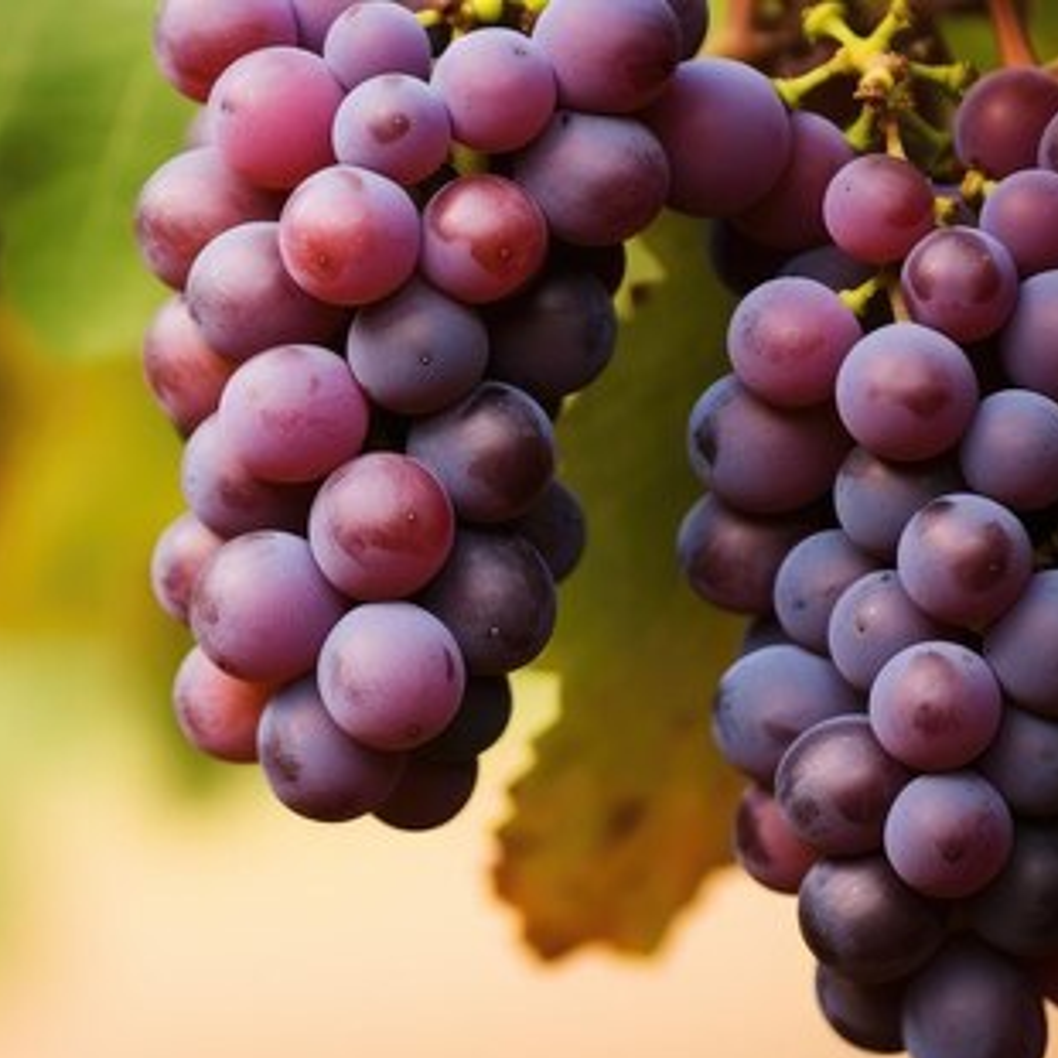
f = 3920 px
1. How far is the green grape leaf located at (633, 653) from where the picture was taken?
~23.5 inches
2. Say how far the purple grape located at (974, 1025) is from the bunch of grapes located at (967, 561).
~2.4 inches
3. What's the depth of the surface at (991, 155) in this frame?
~20.3 inches
